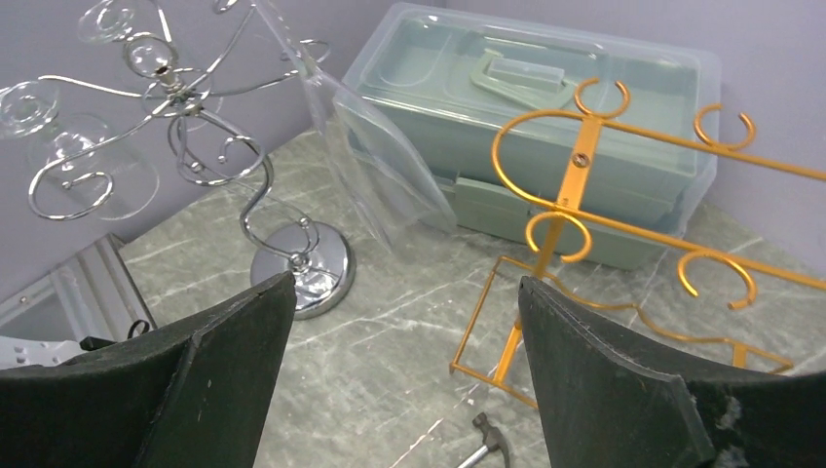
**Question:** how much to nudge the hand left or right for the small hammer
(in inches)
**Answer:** right 3.4 inches

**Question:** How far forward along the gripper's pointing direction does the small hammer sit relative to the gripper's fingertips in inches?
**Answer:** 1.6 inches

